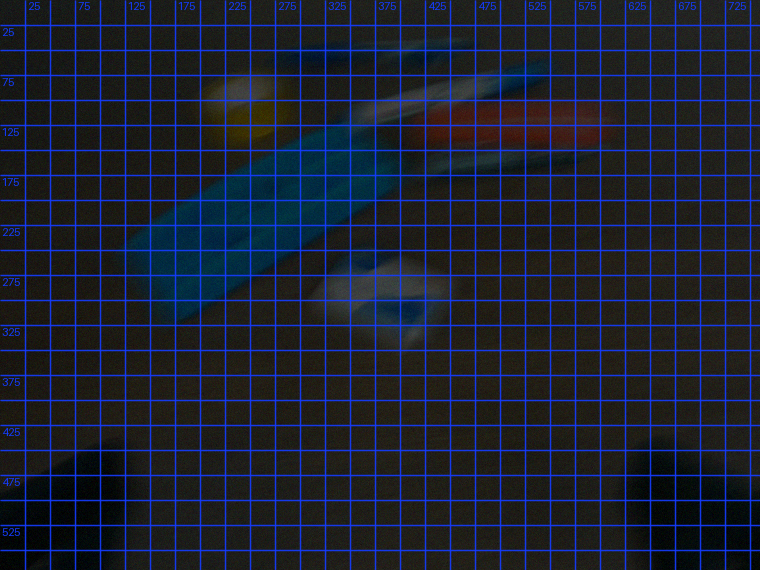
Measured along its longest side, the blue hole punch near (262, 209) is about 140 millimeters.
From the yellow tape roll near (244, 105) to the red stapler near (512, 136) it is 178 millimeters.
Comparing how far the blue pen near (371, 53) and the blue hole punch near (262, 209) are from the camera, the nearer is the blue hole punch.
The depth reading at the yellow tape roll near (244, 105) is 338 millimeters.
